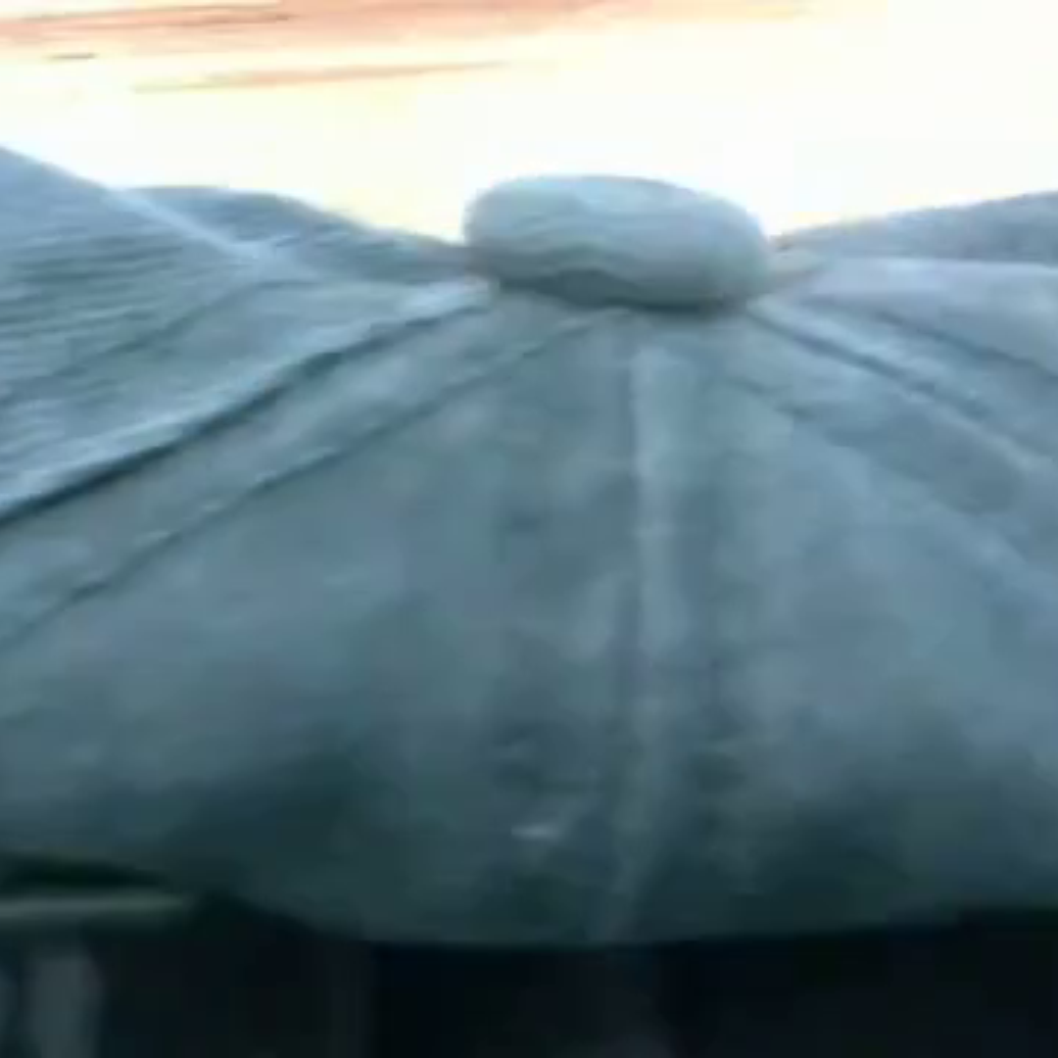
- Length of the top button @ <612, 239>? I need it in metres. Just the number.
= 0.025
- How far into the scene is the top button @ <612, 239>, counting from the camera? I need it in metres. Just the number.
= 0.077
